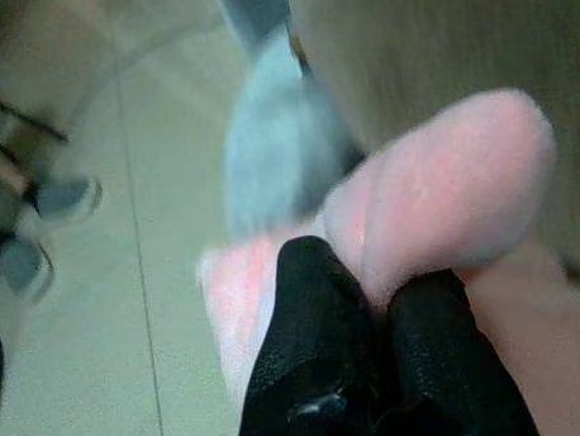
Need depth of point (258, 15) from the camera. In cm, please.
50.2 centimeters.
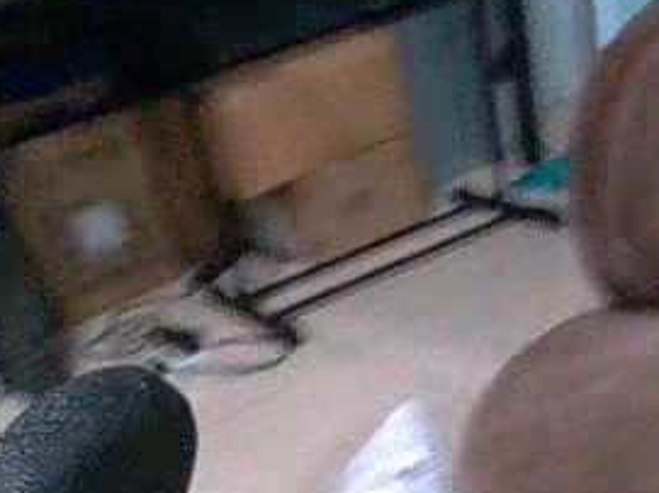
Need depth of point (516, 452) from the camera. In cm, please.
67.4 centimeters.
